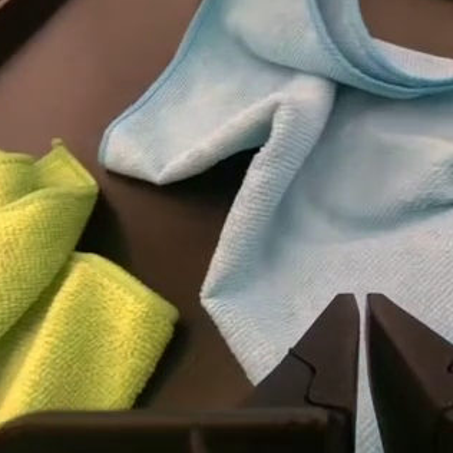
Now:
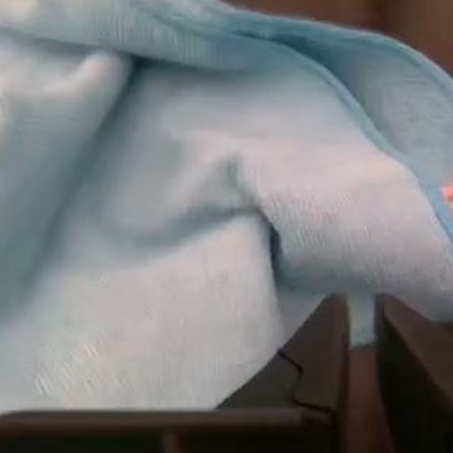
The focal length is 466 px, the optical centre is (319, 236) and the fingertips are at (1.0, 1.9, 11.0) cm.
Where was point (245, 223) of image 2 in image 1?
out of view
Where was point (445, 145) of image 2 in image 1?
out of view
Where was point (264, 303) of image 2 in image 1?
out of view
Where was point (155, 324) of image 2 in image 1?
[393, 285]
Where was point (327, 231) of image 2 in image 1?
out of view
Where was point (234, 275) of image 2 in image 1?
out of view
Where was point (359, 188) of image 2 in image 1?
out of view
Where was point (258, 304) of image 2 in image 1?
out of view
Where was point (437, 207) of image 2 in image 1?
out of view
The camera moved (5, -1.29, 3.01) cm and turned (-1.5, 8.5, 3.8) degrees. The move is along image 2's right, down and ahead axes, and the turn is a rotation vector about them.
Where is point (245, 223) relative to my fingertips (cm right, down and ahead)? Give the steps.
Same point in image 1: out of view, so can't triangulate
Estimated depth ≈ 13.6 cm
Right of the camera = (x − centre x) × depth / focal length = (245 − 319) × 13.6 / 466 = -2.2 cm
Down from the camera = (y − centre y) × depth / focal length = (223 − 236) × 13.6 / 466 = -0.4 cm
Offset = (right, down, depth) − fingertips = (-2.2, -0.4, 13.6) − (1.0, 1.9, 11.0) = (-3.2, -2.3, 2.6) cm
Is that point where the fingertips would close? no
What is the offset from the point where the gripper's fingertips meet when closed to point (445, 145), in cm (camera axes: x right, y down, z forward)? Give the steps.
Same point in image 1: out of view, so can't triangulate
Estimated depth ≈ 15.9 cm
Right of the camera = (x − centre x) × depth / focal length = (445 − 319) × 15.9 / 466 = 4.3 cm
Down from the camera = (y − centre y) × depth / focal length = (145 − 236) × 15.9 / 466 = -3.1 cm
Offset = (right, down, depth) − fingertips = (4.3, -3.1, 15.9) − (1.0, 1.9, 11.0) = (3.3, -5.0, 4.9) cm
Is that point where the fingertips would close? no
